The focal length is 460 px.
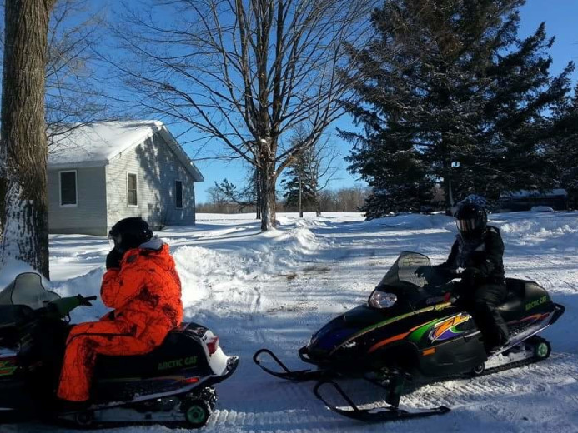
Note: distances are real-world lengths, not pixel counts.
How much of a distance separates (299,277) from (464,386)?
215 inches

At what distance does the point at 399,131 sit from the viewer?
78.4ft

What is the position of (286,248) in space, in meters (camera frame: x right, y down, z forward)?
(-0.07, 0.89, 12.81)

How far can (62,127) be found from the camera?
1774 cm

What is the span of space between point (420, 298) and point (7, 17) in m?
6.80

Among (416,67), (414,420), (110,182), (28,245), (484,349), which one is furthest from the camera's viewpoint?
(416,67)

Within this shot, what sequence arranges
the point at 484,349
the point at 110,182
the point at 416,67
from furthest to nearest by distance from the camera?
the point at 416,67
the point at 110,182
the point at 484,349

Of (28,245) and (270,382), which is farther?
(28,245)

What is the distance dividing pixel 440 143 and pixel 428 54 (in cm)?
643

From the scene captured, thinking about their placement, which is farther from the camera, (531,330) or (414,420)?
(531,330)

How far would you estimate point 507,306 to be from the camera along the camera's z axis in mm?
4271

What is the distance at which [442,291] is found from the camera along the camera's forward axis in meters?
3.95

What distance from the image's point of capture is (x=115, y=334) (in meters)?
3.16

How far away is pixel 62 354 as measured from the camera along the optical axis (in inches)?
126

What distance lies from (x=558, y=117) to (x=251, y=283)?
952 inches

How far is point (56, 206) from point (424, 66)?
18.0m

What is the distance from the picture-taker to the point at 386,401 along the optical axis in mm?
3508

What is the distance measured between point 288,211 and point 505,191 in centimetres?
4315

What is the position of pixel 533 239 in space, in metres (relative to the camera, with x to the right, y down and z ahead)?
(6.90, 0.65, 13.17)

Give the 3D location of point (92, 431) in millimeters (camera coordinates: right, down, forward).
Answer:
(-1368, 1505, 3235)

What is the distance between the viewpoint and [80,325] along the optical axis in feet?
10.5

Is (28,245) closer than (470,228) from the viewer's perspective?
No

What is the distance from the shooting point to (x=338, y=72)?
49.8 ft
